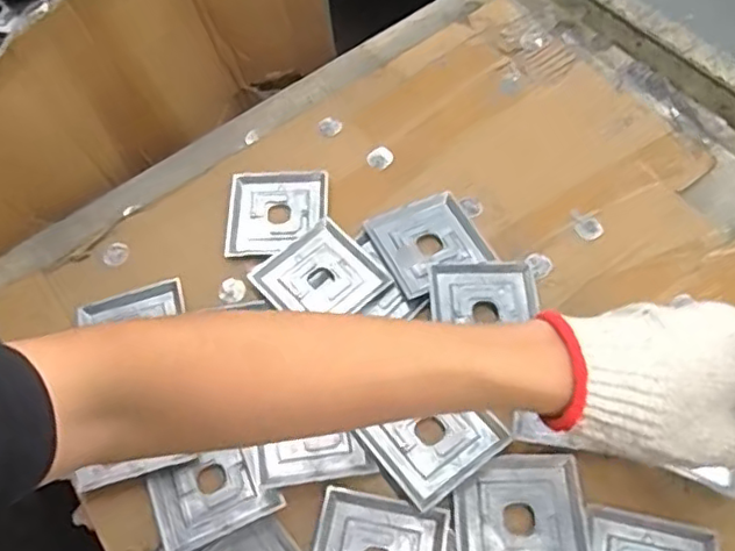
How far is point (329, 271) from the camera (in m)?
0.587
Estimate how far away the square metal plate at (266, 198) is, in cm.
63.8
